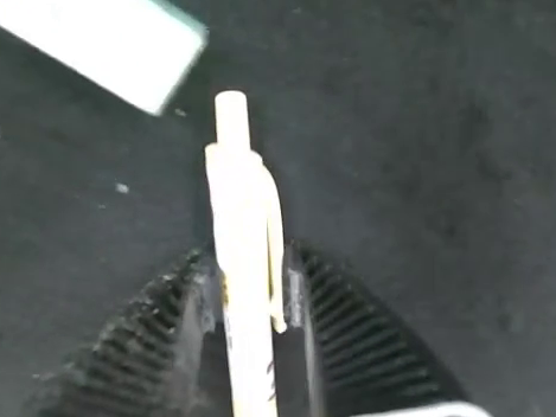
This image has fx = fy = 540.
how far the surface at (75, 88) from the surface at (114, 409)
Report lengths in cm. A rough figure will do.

About 6 centimetres.

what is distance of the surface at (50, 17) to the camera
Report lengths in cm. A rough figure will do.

About 9 centimetres.

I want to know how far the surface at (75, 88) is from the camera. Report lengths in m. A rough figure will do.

About 0.11 metres.

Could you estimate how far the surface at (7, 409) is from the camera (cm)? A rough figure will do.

About 14 centimetres.

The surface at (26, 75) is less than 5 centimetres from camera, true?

No.

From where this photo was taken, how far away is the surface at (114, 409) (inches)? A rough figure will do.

About 3 inches.

